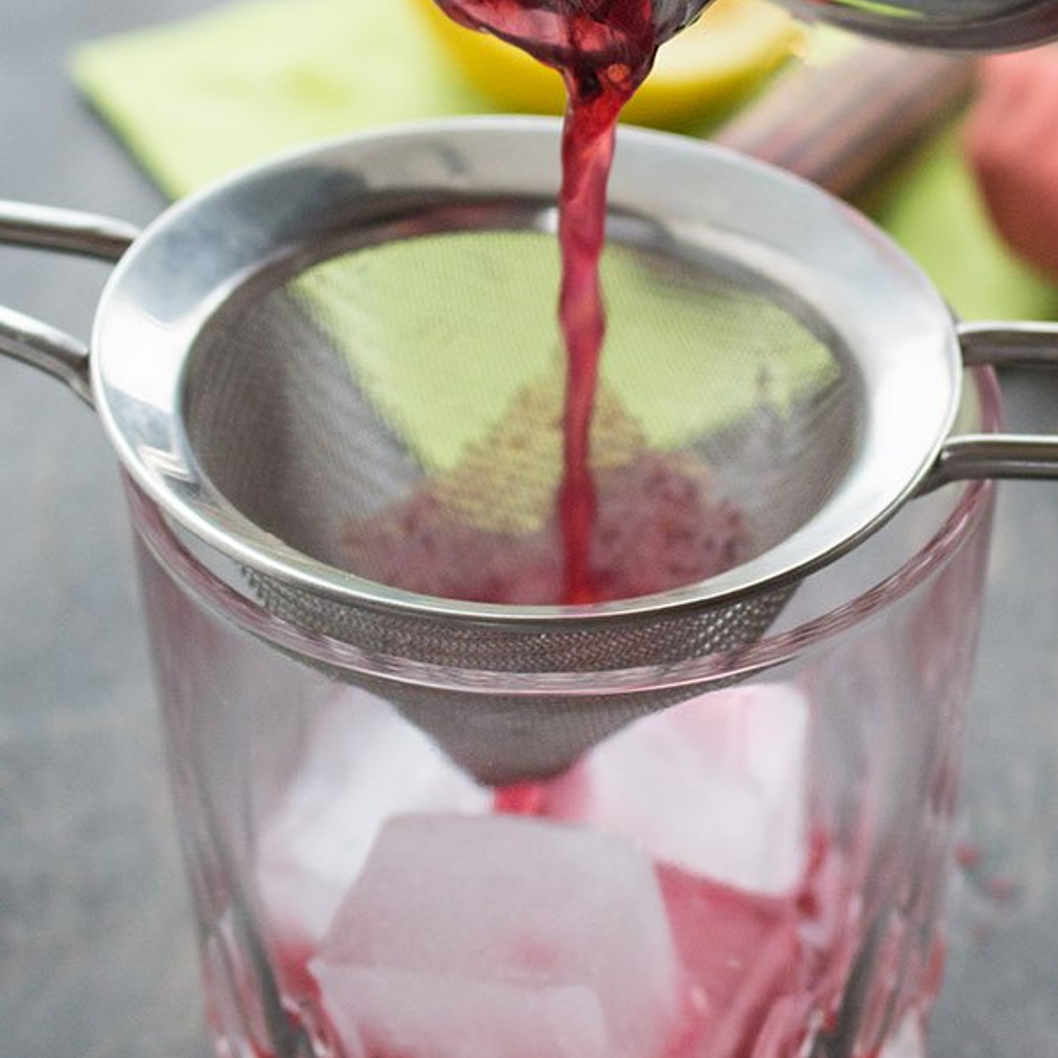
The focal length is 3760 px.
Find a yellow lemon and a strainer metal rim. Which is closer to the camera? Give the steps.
Yellow lemon: pixel (672, 78), depth ≈ 55.0 cm
Strainer metal rim: pixel (529, 183), depth ≈ 41.6 cm
Depths: 41.6 < 55.0
Closer to the camera: strainer metal rim
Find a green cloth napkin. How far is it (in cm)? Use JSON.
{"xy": [403, 78], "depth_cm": 58.1}
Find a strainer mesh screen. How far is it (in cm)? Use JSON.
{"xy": [477, 399], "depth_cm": 42.7}
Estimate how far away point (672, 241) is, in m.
0.413
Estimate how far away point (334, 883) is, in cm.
38.9
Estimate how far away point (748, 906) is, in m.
0.395
